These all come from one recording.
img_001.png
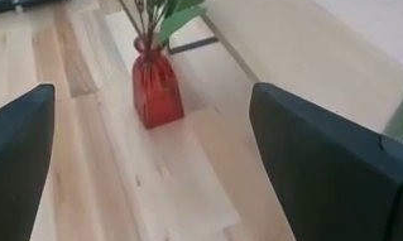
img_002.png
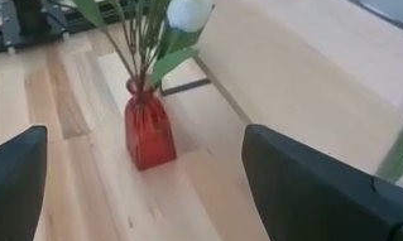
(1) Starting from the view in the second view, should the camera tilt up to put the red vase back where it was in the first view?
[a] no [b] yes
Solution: [a] no
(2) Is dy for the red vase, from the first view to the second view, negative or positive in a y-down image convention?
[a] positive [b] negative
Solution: [a] positive
